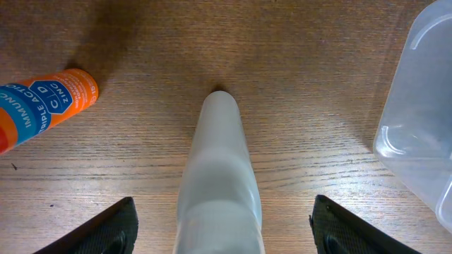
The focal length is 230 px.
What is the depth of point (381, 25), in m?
0.147
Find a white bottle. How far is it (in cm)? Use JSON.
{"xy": [219, 203], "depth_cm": 7.7}
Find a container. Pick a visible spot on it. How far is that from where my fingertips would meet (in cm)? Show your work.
Where the fingertips would meet: at (224, 208), depth ≈ 9.5 cm
Container: at (41, 99), depth ≈ 11.3 cm
Ahead = object depth - fingertip depth = 11.3 - 9.5 = 1.8 cm
Right of the fingertips ≈ -9.1 cm
Down from the fingertips ≈ -4.8 cm
Total distance = sqrt(ahead^2 + right^2 + down^2) = sqrt(1.8^2 + (-9.1)^2 + (-4.8)^2) = 10.4 cm
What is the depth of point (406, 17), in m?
0.145
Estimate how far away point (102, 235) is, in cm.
7.0
